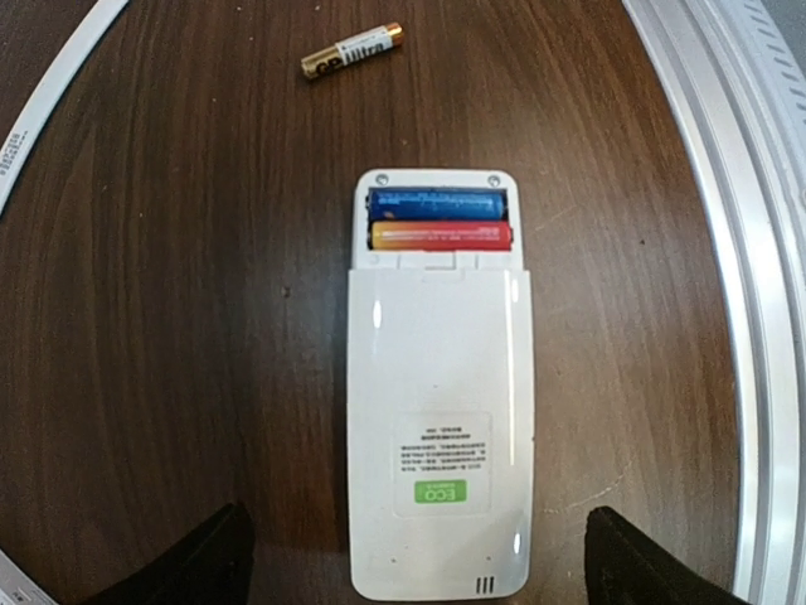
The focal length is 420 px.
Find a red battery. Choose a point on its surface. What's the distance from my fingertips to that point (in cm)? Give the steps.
Where the fingertips would meet: at (419, 535), depth ~ 9.3 cm
Red battery: at (441, 236), depth ~ 12.7 cm
Forward = object depth - fingertip depth = 12.7 - 9.3 = 3.4 cm
Right of the fingertips ~ 0.7 cm
Down from the fingertips ~ -7.7 cm
Total distance = sqrt(forward**2 + right**2 + down**2) = sqrt(3.4**2 + 0.7**2 + (-7.7)**2) = 8.4 cm
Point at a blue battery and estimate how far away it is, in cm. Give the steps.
Location: (436, 204)
Edge pixels: (367, 204), (506, 203)
Size in pixels = sqrt((506 - 367)**2 + (204 - 203)**2) = 139 px
Physical size ~ 4.4 cm
Depth = focal length * physical size / size in pixels = 420 * 4.4 / 139 = 13.3 cm
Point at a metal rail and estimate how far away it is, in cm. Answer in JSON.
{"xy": [743, 252], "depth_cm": 14.2}
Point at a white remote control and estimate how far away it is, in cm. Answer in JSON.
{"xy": [438, 429], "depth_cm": 11.7}
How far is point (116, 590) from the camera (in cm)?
5.1
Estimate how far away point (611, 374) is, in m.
0.136
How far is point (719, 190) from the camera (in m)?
0.146
